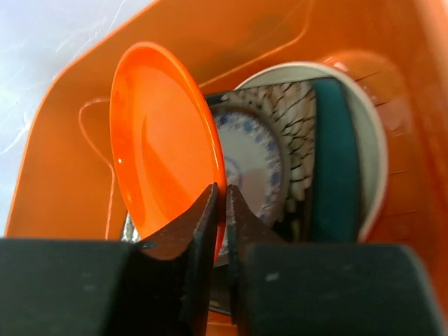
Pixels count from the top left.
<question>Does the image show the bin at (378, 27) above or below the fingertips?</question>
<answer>In the image, the bin at (378, 27) is above the fingertips.</answer>
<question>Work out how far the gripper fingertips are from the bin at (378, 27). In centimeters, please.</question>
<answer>That's about 18.4 cm.</answer>
